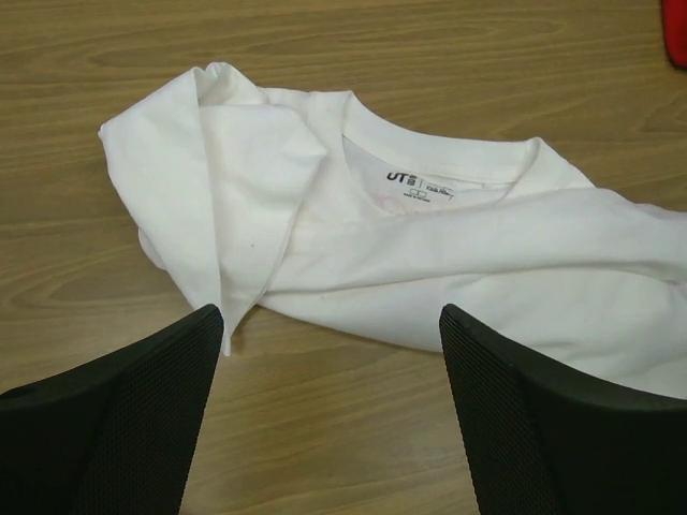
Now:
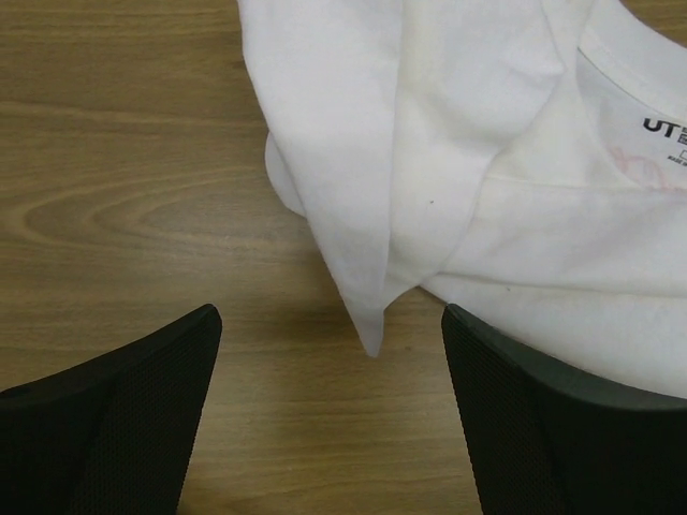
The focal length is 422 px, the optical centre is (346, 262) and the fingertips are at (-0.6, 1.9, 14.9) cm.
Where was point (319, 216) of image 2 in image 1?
[172, 265]
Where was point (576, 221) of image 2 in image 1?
[355, 243]
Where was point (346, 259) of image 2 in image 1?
[195, 291]
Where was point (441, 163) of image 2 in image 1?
[261, 221]
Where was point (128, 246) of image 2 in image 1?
[43, 317]
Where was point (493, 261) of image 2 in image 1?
[302, 277]
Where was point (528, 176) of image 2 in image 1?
[323, 220]
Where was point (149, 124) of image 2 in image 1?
[51, 227]
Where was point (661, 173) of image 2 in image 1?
[403, 204]
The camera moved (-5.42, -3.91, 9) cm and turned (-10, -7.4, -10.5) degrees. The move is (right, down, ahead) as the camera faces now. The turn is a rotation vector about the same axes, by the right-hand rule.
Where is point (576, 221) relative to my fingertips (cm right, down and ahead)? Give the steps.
Same point in image 1: (355, 243)
Lens distortion: small
Corrected for the turn = (355, 243) rotated by (10, 7.4, 10.5) degrees = (421, 175)
Disparity in x = 421 − 576 = -155 px
Pixels from centre = 421 − 346 = 75 px
Depth = (focal length × move right − pixels from centre × move ahead) ÷ disparity = (422 × (-5.42) − 75 × 9) ÷ (-155) = (-2287.24 − 675) ÷ (-155) = -2962.24 ÷ (-155) = 19.1 cm
Right of the camera ≈ 10.6 cm
Down from the camera ≈ -1.9 cm
From the fingertips = (right, down, depth) − fingertips = (10.6, -1.9, 19.1) − (-0.6, 1.9, 14.9) = (11.2, -3.8, 4.2) cm
Between the fingers? no
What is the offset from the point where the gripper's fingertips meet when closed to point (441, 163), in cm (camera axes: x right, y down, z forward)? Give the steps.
Same point in image 1: (261, 221)
Lens distortion: small
Corrected for the turn = (261, 221) rotated by (10, 7.4, 10.5) degrees = (330, 136)
Disparity in x = 330 − 441 = -111 px
Pixels from centre = 330 − 346 = -16 px
Depth = (focal length × move right − pixels from centre × move ahead) ÷ disparity = (422 × (-5.42) − (-16) × 9) ÷ (-111) = (-2287.24 − (-144)) ÷ (-111) = -2143.24 ÷ (-111) = 19.3 cm
Right of the camera = (x − centre x) × depth ÷ focal length = (441 − 346) × 19.3 ÷ 422 = 4.3 cm
Down from the camera = (y − centre y) × depth ÷ focal length = (163 − 262) × 19.3 ÷ 422 = -4.5 cm
From the fingertips = (right, down, depth) − fingertips = (4.3, -4.5, 19.3) − (-0.6, 1.9, 14.9) = (4.9, -6.4, 4.4) cm
Between the fingers? no
